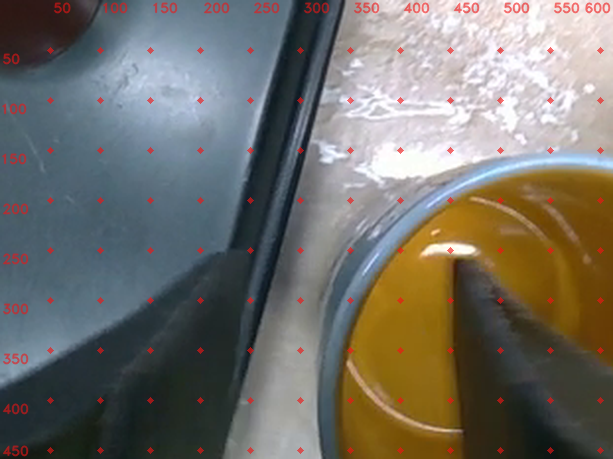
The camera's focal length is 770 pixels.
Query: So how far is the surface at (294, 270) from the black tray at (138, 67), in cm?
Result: around 7.9 cm
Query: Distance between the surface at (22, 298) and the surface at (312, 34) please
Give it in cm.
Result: around 11.8 cm
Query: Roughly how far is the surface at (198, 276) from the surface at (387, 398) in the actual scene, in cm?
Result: around 11.8 cm
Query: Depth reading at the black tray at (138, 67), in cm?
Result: around 24.0 cm
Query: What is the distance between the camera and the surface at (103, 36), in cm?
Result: around 24.0 cm
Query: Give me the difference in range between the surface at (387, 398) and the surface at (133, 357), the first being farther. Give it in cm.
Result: around 13.7 cm
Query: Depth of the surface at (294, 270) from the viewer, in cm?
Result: around 24.2 cm
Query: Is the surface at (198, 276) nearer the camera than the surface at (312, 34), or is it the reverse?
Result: the surface at (198, 276)
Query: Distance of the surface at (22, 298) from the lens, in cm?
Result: around 24.3 cm
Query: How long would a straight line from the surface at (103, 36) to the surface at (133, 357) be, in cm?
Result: around 16.4 cm
